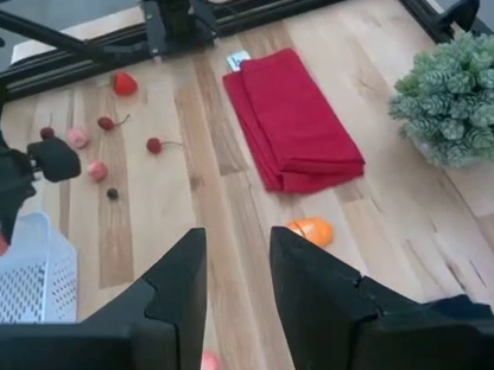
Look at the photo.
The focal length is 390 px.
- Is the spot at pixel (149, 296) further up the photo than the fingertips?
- No.
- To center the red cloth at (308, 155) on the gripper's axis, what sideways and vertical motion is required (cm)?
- Shift 12.1 cm right and 9.1 cm down.
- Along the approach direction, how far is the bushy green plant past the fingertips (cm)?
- Around 26.1 cm to go.
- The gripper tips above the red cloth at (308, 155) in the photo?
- No.
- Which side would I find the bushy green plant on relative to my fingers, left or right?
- For the bushy green plant, it's right.
